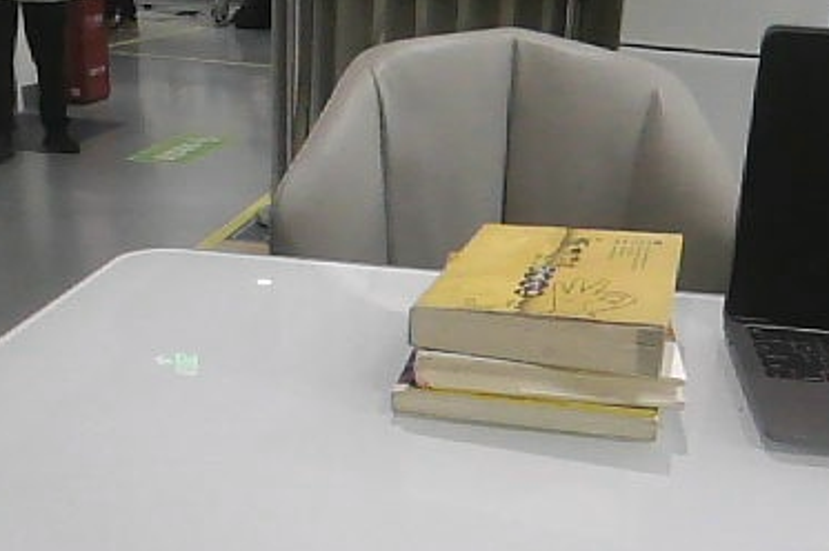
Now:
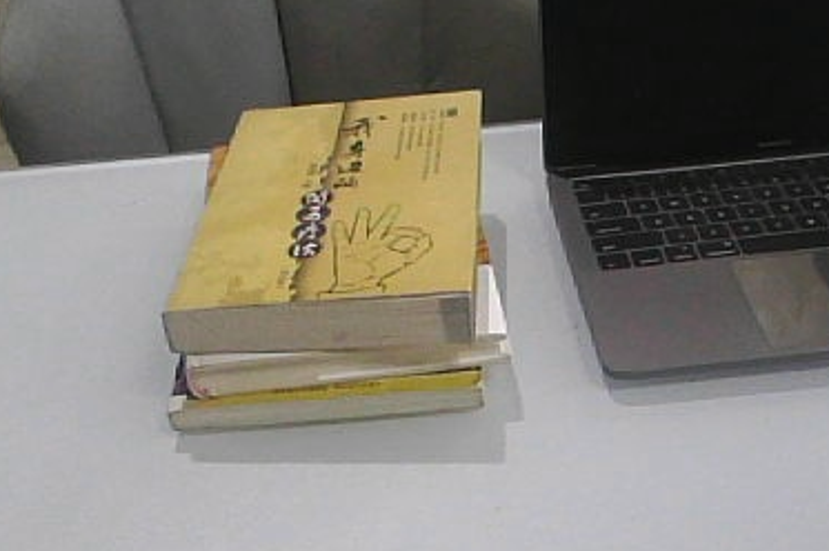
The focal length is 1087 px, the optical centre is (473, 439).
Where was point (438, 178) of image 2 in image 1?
[644, 271]
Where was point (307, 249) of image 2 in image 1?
[531, 292]
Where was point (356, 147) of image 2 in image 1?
[576, 250]
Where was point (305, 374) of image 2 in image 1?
[510, 382]
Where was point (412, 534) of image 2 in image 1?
[583, 502]
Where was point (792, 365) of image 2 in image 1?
out of view
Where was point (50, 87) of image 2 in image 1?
[314, 220]
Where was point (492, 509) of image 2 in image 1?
[655, 500]
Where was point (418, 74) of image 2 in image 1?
hidden
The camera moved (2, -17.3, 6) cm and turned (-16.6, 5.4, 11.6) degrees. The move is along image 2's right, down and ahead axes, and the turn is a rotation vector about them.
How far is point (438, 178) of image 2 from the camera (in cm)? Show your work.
In image 1: (644, 271)
Lens distortion: small
Without the rotation = (644, 271) rotated by (16.6, -5.4, -11.6) degrees = (477, -96)
Parallax in y = -96 − 178 = -274 px
Pixels from centre = -96 − 439 = -535 px
Depth = (focal length × move down − pixels from centre × move ahead) ÷ parallax = (1087 × (-17.3) − (-535) × 6) ÷ (-274) = (-18805.1 − (-3210)) ÷ (-274) = -15595.1 ÷ (-274) = 56.9 cm
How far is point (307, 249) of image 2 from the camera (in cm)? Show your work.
In image 1: (531, 292)
Lens distortion: small
Without the rotation = (531, 292) rotated by (16.6, -5.4, -11.6) degrees = (362, -49)
Parallax in y = -49 − 249 = -298 px
Pixels from centre = -49 − 439 = -488 px
Depth = (focal length × move down − pixels from centre × move ahead) ÷ parallax = (1087 × (-17.3) − (-488) × 6) ÷ (-298) = (-18805.1 − (-2928)) ÷ (-298) = -15877.1 ÷ (-298) = 53.3 cm
